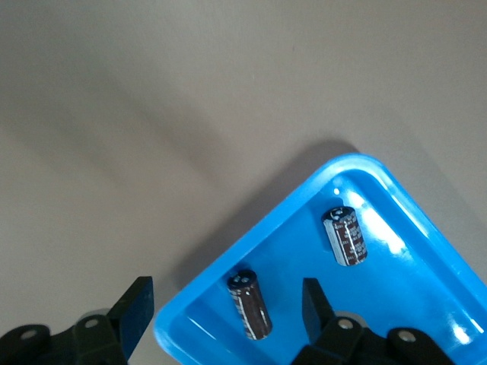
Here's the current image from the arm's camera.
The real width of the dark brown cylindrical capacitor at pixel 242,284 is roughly 1.0 in.
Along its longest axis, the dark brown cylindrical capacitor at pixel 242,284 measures 2.7 in.
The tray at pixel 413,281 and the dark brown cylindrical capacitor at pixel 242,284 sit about 6.8 in from each other.
